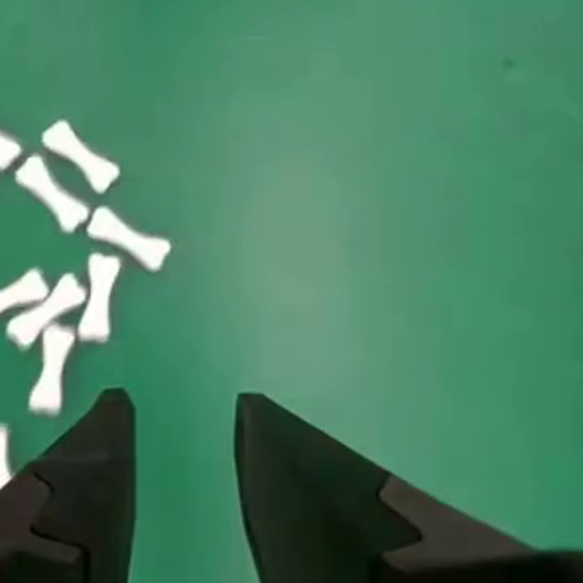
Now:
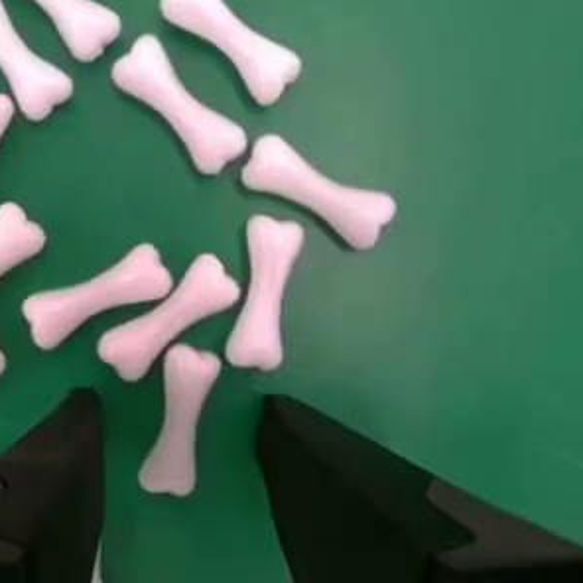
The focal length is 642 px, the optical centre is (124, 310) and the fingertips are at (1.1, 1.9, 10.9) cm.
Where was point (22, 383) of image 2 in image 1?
out of view
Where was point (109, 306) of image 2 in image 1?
[12, 304]
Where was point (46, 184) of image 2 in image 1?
out of view
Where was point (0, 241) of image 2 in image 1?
out of view
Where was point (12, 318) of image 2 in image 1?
out of view
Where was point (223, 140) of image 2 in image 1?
[77, 211]
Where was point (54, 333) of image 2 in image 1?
out of view
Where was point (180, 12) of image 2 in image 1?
[53, 143]
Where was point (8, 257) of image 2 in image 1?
out of view
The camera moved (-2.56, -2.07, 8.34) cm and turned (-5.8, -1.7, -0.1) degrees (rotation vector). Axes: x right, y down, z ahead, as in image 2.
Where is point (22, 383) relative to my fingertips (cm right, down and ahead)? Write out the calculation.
Same point in image 1: out of view, so can't triangulate
Estimated depth: about 11.2 cm
Right of the camera = (x - centre x) * depth / focal length = (22 - 124) * 11.2 / 642 = -1.8 cm
Down from the camera = (y - centre y) * depth / focal length = (383 - 310) * 11.2 / 642 = 1.3 cm
Offset = (right, down, depth) - fingertips = (-1.8, 1.3, 11.2) - (1.1, 1.9, 10.9) = (-2.9, -0.6, 0.3) cm
Between the fingers? maybe
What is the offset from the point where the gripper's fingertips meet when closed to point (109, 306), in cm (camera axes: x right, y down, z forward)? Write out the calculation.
Same point in image 1: (12, 304)
Lens distortion: small
Corrected for the turn = (12, 304) rotated by (5.8, 1.7, 0.1) degrees = (31, 239)
Parallax in x = 31 - 109 = -78 px
Pixels from centre = 31 - 124 = -93 px
Depth = (focal length * move right - pixels from centre * move ahead) / parallax = (642 * (-2.56) - (-93) * 8.34) / (-78) = (-1643.52 - (-775.62)) / (-78) = -867.9 / (-78) = 11.1 cm
Right of the camera = (x - centre x) * depth / focal length = (109 - 124) * 11.1 / 642 = -0.3 cm
Down from the camera = (y - centre y) * depth / focal length = (306 - 310) * 11.1 / 642 = -0.1 cm
Offset = (right, down, depth) - fingertips = (-0.3, -0.1, 11.1) - (1.1, 1.9, 10.9) = (-1.4, -2.0, 0.2) cm
Between the fingers? maybe
